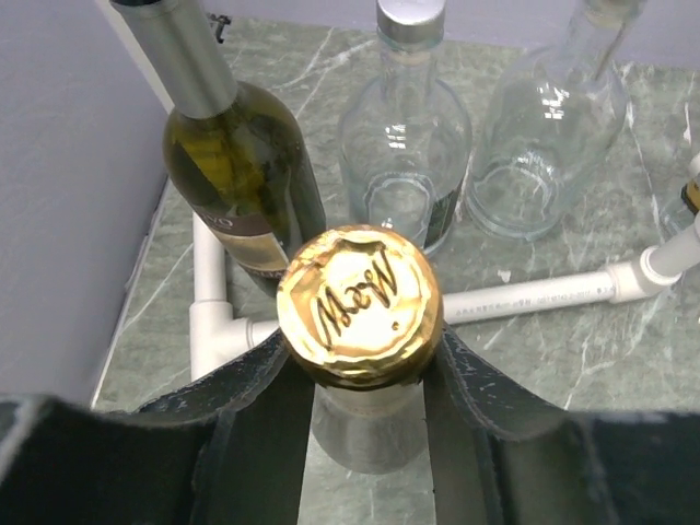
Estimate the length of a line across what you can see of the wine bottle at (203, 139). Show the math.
Actual size ≈ 6.3 cm
Edge pixels: (167, 169), (265, 89)
Size in pixels = √((265 - 167)² + (169 - 89)²) = 127 px
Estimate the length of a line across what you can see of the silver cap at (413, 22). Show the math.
Actual size ≈ 3.1 cm
Edge pixels: (377, 22), (443, 22)
Size in pixels = 443 - 377 = 66 px
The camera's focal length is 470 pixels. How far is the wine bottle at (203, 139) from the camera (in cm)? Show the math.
Depth = focal length · actual size / size in pixels = 470 · 6.3 / 127 = 23.3 cm
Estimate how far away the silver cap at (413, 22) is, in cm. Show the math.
Depth = focal length · actual size / size in pixels = 470 · 3.1 / 66 = 22.1 cm
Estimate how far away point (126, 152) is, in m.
0.417
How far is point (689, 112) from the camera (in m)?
0.490
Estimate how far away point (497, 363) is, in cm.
39.5
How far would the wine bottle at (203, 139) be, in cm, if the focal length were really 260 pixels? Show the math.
Depth = focal length · actual size / size in pixels = 260 · 6.3 / 127 = 12.9 cm
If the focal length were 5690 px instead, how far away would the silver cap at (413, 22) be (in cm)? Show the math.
Depth = focal length · actual size / size in pixels = 5690 · 3.1 / 66 = 267.3 cm
